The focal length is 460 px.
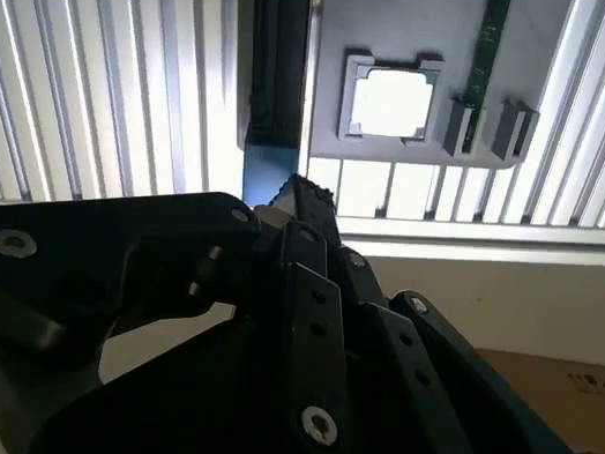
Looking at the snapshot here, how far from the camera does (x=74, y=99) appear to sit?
0.312 m

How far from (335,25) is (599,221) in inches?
10.35

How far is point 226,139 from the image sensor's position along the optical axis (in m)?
0.330

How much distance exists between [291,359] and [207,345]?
1.6cm

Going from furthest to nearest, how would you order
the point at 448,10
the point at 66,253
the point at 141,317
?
1. the point at 448,10
2. the point at 141,317
3. the point at 66,253

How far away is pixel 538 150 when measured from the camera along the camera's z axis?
1.109ft

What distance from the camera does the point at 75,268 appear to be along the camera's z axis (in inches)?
2.89

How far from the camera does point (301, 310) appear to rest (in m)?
0.088

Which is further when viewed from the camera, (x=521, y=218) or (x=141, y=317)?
(x=521, y=218)

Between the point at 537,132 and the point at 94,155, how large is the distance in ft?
1.066

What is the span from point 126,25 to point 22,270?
268mm

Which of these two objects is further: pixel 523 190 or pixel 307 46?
pixel 523 190

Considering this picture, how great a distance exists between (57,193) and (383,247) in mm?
265

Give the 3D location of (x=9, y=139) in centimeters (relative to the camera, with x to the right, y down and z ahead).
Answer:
(-21.7, -6.5, 32.9)

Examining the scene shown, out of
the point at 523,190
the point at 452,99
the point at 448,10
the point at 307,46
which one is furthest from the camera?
the point at 523,190

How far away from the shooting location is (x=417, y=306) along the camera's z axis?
11.9 centimetres

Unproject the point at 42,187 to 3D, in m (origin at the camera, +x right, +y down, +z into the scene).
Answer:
(-0.203, -0.030, 0.346)

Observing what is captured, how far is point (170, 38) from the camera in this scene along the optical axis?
0.962ft

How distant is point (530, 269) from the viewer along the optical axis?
0.493m

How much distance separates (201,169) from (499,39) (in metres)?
0.215

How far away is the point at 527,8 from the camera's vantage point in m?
0.282

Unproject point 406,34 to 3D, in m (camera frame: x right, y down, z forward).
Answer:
(0.066, -0.121, 0.288)

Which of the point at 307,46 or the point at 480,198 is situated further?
the point at 480,198
